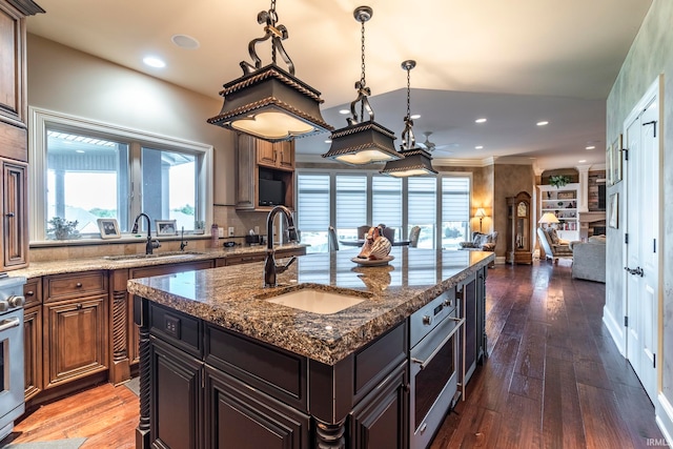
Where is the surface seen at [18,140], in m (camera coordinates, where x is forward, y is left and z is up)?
(2.13, 2.14, 0.57)

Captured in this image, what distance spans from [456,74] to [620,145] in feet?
5.58

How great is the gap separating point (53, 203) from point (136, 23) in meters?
1.65

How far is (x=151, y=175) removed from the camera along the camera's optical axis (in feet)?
11.2

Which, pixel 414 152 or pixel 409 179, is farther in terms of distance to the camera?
pixel 409 179

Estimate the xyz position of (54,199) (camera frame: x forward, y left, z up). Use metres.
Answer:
(2.72, 2.42, 0.22)

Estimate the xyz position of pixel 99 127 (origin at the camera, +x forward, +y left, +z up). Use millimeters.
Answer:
(2898, 2168, 885)

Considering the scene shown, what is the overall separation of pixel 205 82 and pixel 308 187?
4624 mm

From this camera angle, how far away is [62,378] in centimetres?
226

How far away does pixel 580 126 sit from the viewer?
5.54m

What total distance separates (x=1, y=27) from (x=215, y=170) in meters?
2.08

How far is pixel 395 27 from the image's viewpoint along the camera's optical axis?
8.04 ft

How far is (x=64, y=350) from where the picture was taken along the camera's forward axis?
7.45 feet

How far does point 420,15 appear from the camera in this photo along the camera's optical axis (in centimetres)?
230

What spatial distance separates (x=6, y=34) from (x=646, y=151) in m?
4.49

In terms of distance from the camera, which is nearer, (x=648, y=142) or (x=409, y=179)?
(x=648, y=142)

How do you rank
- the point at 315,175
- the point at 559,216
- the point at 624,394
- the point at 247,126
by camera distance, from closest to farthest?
the point at 247,126, the point at 624,394, the point at 315,175, the point at 559,216

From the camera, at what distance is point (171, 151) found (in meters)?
3.58

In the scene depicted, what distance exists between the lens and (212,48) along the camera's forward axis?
2.79m

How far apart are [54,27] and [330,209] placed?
19.9 ft

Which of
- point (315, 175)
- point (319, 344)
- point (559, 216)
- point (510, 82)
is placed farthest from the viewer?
point (559, 216)

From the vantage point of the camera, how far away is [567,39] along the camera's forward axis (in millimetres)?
2613

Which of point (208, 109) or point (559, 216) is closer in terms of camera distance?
point (208, 109)
